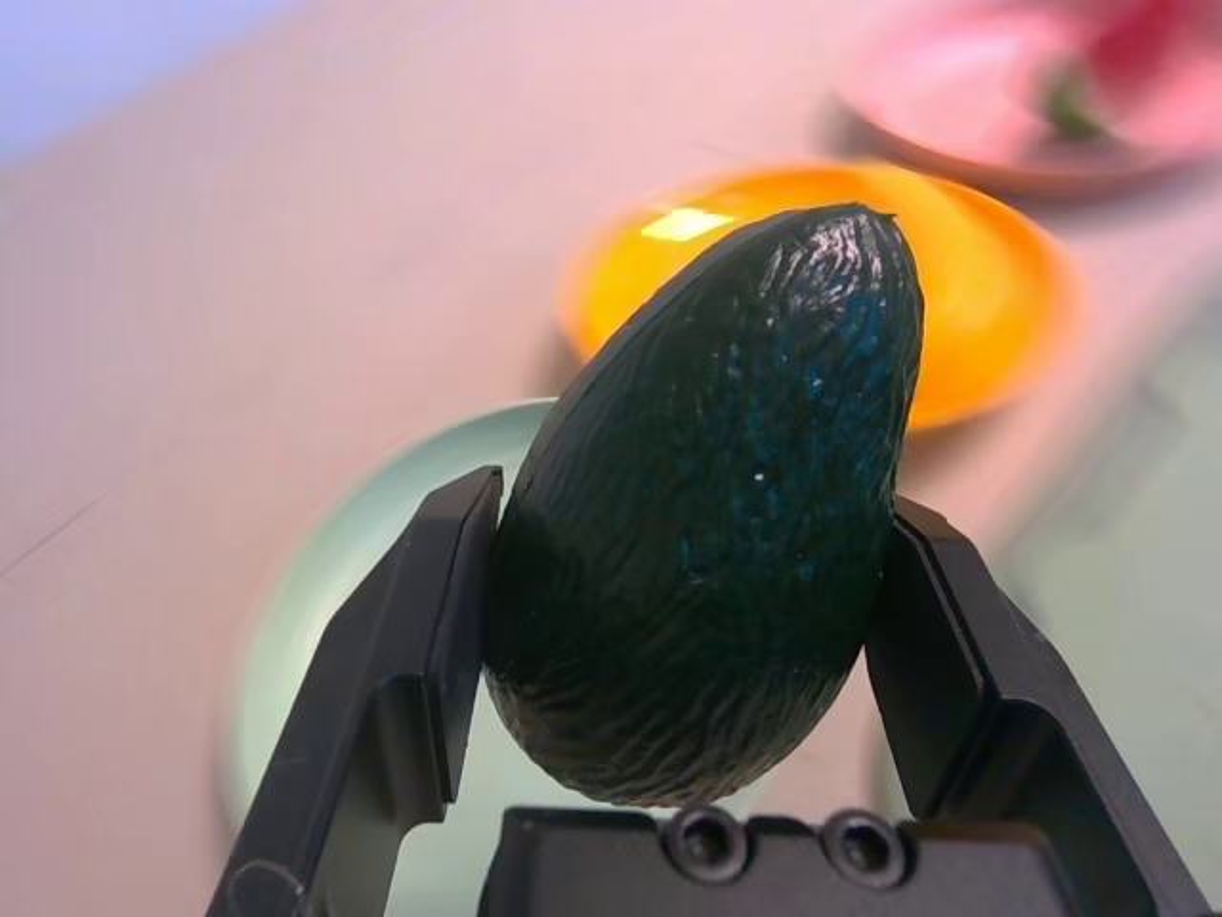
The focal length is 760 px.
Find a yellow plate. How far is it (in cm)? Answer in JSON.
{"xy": [995, 277], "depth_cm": 30.3}
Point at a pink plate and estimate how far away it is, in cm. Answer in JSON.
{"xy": [948, 85], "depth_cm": 41.1}
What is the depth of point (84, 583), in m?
0.340
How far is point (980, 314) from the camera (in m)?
0.286
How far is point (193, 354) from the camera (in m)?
0.440
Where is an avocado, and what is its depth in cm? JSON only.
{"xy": [690, 545], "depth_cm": 9.6}
